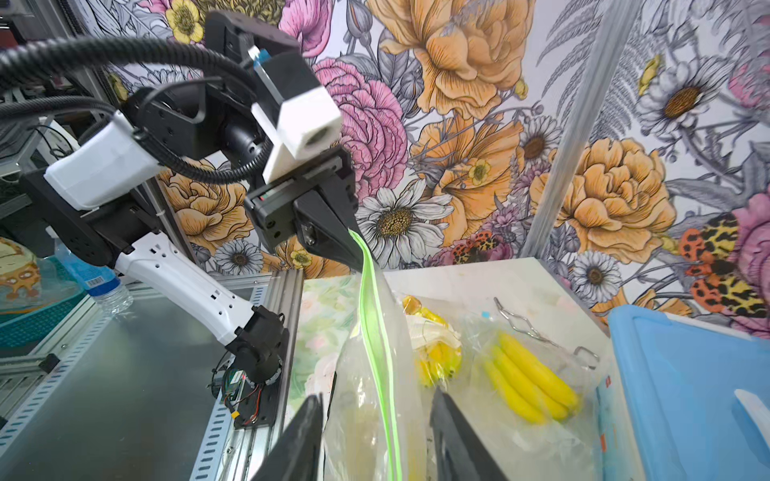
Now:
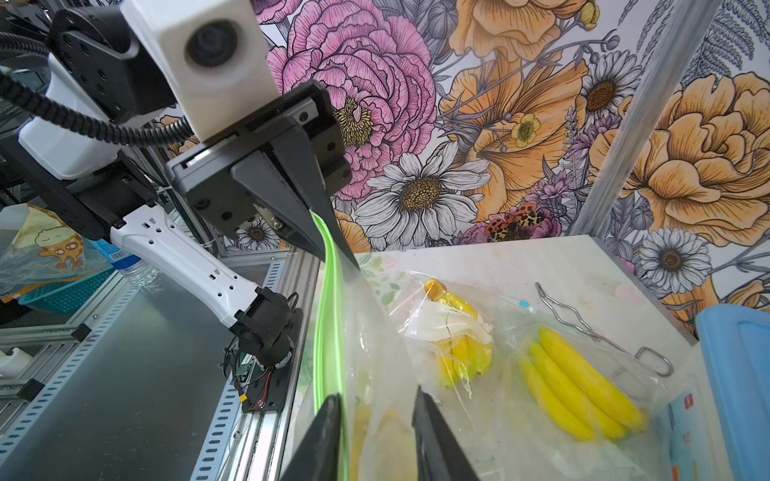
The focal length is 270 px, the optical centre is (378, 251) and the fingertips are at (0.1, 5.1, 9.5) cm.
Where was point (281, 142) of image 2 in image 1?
[326, 185]
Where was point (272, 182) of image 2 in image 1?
[324, 211]
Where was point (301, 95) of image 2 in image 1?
[333, 154]
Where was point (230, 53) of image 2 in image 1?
[320, 138]
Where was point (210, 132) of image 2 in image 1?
[275, 177]
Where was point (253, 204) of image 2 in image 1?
[301, 226]
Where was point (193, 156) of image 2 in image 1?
[264, 192]
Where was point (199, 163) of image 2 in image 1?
[271, 197]
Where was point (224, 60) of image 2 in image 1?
[315, 141]
